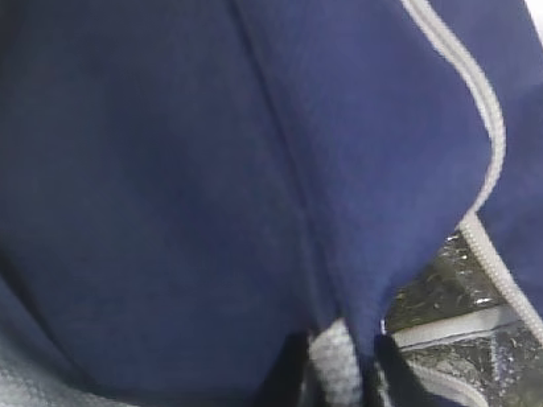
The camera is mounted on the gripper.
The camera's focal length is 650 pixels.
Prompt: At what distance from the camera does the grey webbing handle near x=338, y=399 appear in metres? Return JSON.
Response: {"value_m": 0.098}

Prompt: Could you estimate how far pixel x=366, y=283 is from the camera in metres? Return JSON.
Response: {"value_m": 0.103}

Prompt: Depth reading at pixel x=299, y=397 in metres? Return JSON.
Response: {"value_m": 0.090}

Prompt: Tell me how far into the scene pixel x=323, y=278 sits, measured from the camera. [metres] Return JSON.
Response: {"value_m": 0.102}

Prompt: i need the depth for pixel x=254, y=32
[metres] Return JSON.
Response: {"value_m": 0.103}

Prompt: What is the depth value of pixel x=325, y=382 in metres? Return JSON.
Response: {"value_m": 0.097}

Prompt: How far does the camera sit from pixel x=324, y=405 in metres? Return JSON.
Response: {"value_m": 0.096}

